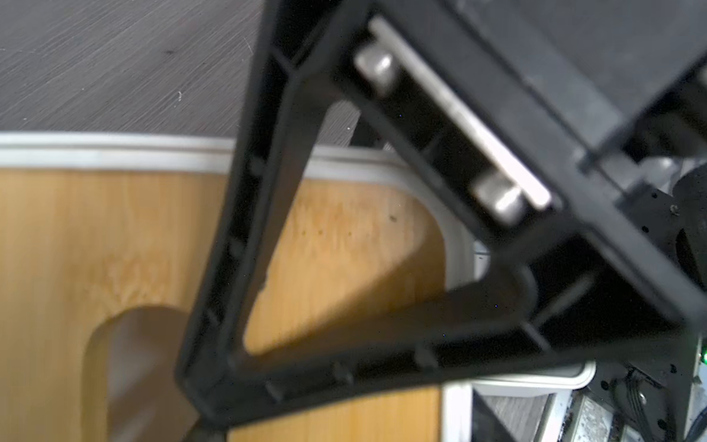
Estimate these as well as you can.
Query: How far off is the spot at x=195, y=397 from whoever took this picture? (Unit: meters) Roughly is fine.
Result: roughly 0.07 m
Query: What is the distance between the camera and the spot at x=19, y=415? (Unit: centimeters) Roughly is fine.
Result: roughly 8 cm
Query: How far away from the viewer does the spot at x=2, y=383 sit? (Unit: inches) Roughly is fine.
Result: roughly 3 in
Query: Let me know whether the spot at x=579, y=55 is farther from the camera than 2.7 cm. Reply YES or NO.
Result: YES
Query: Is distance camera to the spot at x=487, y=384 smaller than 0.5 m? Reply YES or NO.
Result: YES
